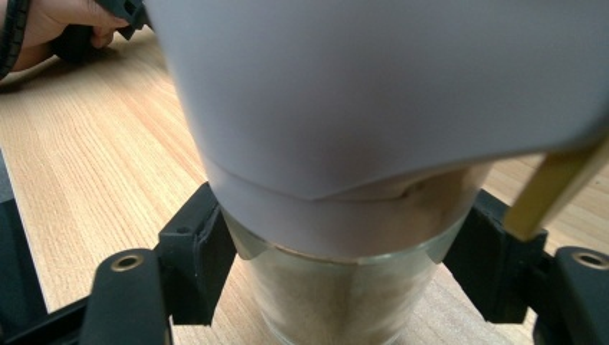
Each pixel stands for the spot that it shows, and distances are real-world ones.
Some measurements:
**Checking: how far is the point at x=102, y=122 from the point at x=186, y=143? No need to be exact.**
About 3 in apart.

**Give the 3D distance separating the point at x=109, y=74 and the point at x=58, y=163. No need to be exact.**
My estimate is 5 in.

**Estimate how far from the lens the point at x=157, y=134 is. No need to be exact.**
8 in.

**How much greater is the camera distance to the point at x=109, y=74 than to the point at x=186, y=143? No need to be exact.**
Looks like 3 in.

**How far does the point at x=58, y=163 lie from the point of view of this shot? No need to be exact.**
Roughly 8 in from the viewpoint.

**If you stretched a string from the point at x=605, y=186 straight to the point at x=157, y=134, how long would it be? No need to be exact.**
Around 10 in.

